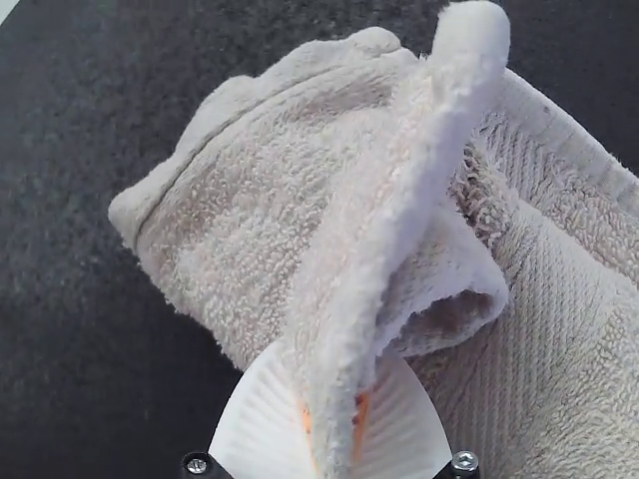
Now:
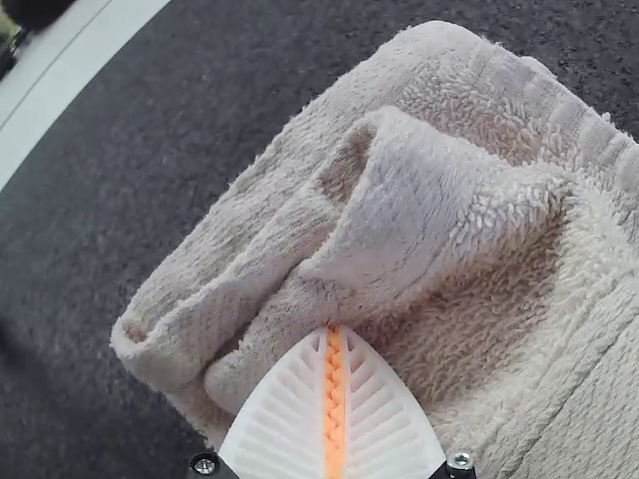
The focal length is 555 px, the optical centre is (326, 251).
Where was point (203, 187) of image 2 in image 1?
[124, 122]
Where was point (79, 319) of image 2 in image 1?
[32, 256]
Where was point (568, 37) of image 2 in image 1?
out of view
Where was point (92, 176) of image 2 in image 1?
[12, 130]
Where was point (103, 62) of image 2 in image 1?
out of view
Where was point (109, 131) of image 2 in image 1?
[19, 87]
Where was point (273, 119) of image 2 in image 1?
[175, 57]
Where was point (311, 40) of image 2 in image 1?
out of view
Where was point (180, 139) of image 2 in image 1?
[92, 84]
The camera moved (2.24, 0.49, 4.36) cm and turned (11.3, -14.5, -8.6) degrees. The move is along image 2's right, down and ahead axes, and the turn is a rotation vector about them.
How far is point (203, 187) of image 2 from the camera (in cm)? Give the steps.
Same point in image 1: (124, 122)
Lens distortion: too large to triangulate
Estimated depth ≈ 20.2 cm
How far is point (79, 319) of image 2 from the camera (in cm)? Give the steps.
Same point in image 1: (32, 256)
Lens distortion: too large to triangulate
Estimated depth ≈ 20.8 cm
